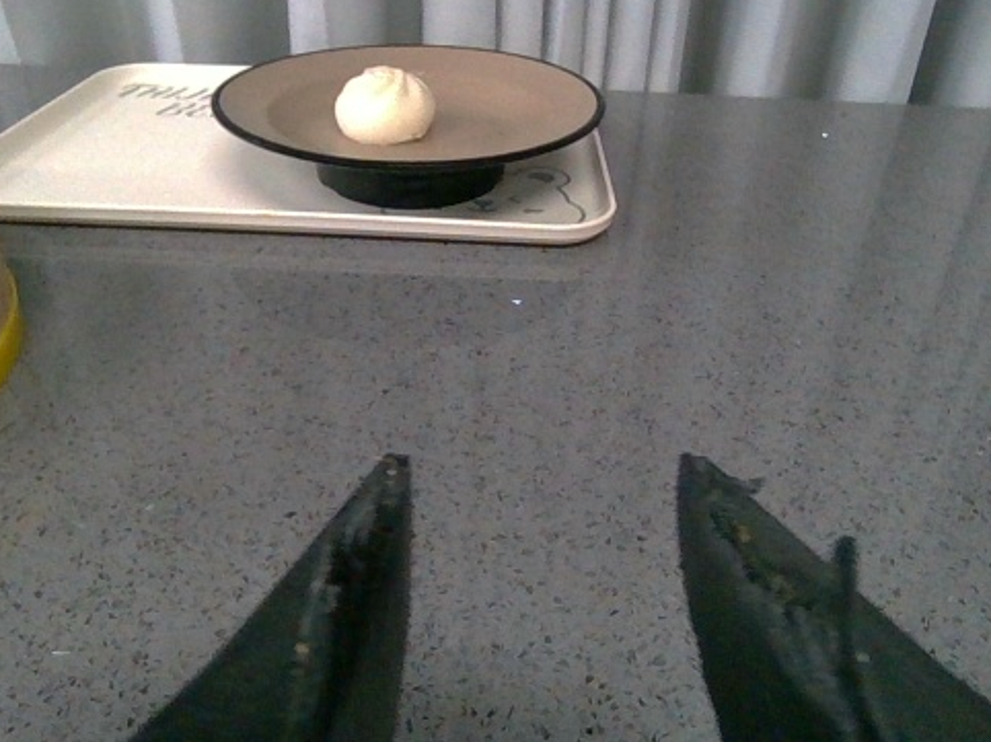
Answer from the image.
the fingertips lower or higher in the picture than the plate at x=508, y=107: lower
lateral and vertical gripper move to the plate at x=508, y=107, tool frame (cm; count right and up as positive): [2.1, -9.0]
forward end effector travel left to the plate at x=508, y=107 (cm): 43.9
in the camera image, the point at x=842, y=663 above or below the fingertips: below
